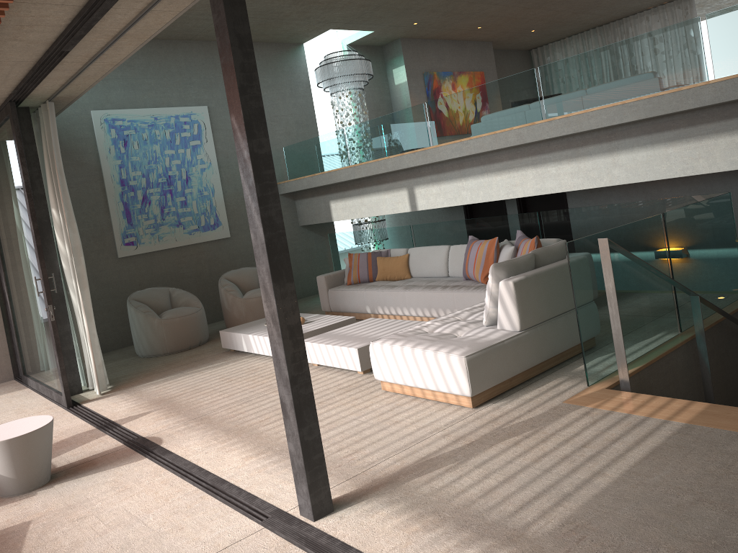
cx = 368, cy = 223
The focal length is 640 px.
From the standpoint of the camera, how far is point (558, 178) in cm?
677

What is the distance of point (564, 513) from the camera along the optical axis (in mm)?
2756

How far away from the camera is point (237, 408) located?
200 inches

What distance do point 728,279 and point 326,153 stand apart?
575 centimetres

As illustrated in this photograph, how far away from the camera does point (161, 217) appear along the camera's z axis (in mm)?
9212

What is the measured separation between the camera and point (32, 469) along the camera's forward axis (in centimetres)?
409

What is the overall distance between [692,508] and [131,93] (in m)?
8.57

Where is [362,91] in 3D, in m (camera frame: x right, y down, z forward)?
(-0.12, -2.27, 10.95)

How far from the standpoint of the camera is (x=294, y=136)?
10796mm

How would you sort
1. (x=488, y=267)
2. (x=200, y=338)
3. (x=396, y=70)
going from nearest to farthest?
(x=488, y=267) → (x=200, y=338) → (x=396, y=70)

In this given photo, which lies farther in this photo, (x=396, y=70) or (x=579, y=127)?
(x=396, y=70)

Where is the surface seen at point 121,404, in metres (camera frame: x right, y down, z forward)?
(-2.26, 1.65, 5.81)

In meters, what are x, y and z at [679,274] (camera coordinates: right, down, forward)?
(2.53, 0.42, 5.17)

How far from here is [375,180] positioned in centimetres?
906

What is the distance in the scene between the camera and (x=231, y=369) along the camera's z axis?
646 centimetres

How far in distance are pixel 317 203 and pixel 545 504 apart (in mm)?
7709

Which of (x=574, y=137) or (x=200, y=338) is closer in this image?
(x=574, y=137)

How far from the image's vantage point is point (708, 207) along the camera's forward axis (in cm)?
559

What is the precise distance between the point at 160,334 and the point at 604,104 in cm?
561

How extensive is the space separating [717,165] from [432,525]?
14.0ft

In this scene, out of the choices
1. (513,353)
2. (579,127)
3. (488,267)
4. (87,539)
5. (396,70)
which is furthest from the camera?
(396,70)

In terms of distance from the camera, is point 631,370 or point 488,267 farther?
point 488,267

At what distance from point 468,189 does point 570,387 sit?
378 centimetres
